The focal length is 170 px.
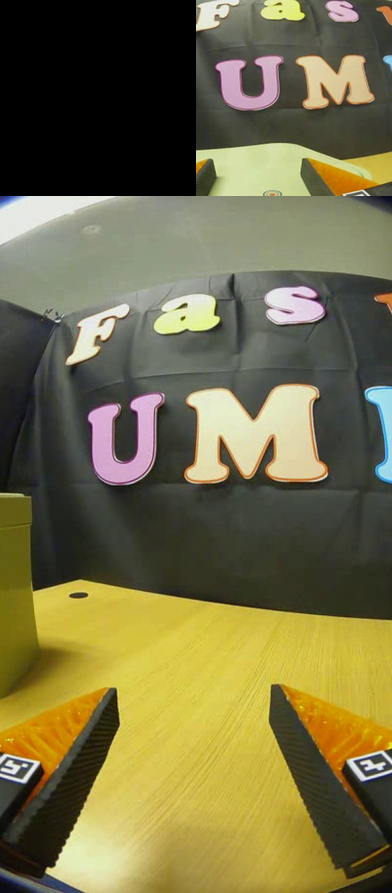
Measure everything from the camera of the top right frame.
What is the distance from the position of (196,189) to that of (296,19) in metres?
0.982

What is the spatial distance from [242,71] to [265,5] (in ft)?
1.676

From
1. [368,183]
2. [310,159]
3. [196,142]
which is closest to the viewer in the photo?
[368,183]

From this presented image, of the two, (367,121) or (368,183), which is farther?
(367,121)

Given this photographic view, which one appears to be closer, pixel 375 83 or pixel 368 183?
pixel 368 183

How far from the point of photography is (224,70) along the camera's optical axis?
769 mm

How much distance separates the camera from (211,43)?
78.8 cm

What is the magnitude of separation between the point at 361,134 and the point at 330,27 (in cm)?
66.2

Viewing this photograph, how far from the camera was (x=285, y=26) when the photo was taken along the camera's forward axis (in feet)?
2.789

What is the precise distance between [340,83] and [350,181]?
0.733 m

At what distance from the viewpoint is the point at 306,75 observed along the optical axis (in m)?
0.792

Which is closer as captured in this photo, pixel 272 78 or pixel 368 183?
pixel 368 183

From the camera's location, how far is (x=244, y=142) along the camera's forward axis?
74.3 cm

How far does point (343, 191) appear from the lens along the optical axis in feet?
0.293

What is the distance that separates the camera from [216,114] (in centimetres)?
73.7

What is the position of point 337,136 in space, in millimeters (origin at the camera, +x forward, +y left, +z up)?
(780, -217, -207)

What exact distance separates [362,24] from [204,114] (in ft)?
3.450

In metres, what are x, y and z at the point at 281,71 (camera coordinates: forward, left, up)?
(0.789, 0.055, 0.143)

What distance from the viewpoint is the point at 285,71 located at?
79.1 cm

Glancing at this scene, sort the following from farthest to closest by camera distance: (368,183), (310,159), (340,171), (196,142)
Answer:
(196,142), (310,159), (340,171), (368,183)

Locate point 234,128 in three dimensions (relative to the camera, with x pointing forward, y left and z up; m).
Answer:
(0.742, 0.273, -0.163)

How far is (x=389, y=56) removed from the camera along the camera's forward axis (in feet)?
2.665

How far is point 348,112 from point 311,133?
8.40 inches
